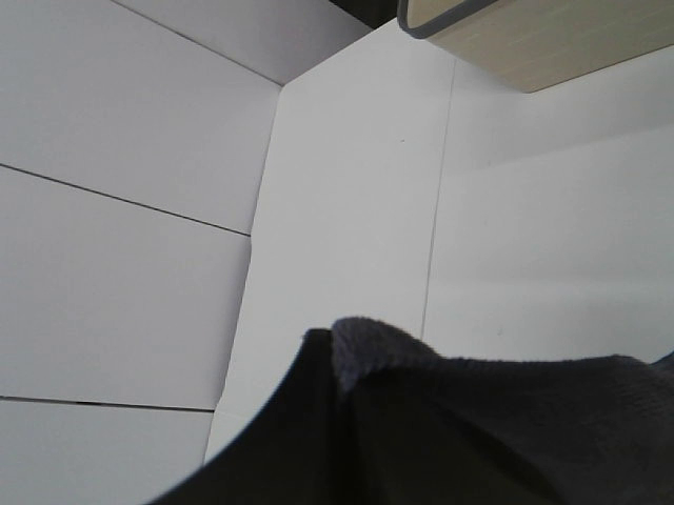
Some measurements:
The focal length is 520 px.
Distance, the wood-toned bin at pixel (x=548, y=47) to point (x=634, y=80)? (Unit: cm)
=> About 10.2 cm
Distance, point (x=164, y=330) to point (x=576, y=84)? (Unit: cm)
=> About 90.7 cm
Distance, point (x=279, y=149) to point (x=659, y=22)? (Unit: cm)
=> About 86.5 cm
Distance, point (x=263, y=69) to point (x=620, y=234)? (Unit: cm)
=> About 96.9 cm
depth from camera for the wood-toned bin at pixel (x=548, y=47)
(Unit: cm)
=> About 58.5 cm
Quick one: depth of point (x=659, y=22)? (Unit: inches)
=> About 20.6 in
